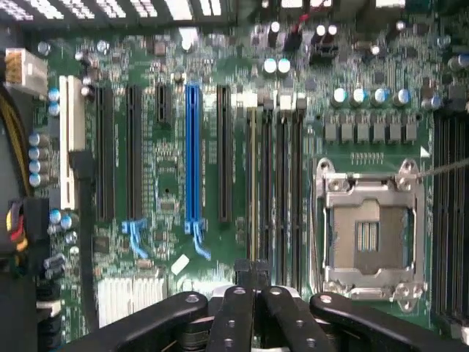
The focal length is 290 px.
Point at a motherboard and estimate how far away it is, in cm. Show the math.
Location: (272, 142)
Edge pixels: (32, 184), (426, 170)
Size in the image = √((426 - 32)² + (184 - 170)²) = 394 px
Actual size ≈ 26.7 cm
Depth = focal length × actual size / size in the image = 290 × 26.7 / 394 = 19.7 cm
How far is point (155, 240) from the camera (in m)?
0.20
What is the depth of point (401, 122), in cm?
19.2
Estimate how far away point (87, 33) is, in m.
0.20
